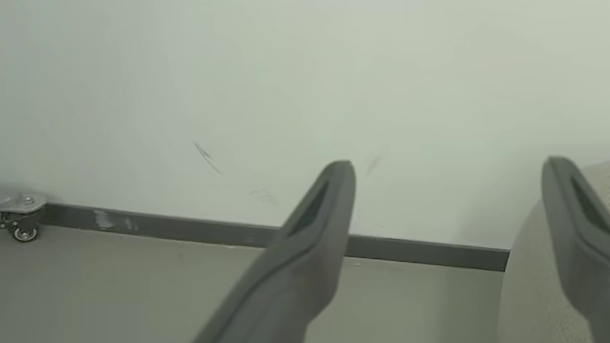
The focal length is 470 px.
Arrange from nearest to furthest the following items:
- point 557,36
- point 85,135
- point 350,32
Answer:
point 557,36 < point 350,32 < point 85,135

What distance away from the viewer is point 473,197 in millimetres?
720

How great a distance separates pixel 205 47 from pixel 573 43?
0.507 metres

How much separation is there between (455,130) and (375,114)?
12.1cm

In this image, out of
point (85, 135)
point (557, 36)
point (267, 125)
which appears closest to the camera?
point (557, 36)

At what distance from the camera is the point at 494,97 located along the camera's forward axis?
24.72 inches

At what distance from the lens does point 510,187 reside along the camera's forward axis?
69.1 centimetres

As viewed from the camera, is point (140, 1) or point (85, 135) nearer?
point (140, 1)

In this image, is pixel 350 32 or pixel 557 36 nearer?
pixel 557 36

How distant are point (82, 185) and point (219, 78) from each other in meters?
0.356

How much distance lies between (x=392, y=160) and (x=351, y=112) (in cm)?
9.8

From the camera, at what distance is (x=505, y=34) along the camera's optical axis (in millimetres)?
582

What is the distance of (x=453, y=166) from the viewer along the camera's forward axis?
0.701 meters

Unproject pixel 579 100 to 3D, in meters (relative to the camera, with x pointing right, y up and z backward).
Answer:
(0.375, 0.101, -0.589)

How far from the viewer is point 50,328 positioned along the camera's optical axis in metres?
0.773

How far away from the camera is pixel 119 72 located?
79.0 centimetres

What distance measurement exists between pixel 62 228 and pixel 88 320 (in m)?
0.251

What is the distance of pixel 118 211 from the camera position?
3.079 feet

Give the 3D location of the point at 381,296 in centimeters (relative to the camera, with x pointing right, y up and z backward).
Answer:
(12.5, -20.8, -76.6)

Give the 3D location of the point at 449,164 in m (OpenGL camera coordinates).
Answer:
(0.221, 0.012, -0.702)

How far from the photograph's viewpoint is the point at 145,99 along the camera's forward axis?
80.1 cm

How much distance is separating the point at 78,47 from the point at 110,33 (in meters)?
0.061

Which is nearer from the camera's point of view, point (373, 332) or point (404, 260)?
point (373, 332)
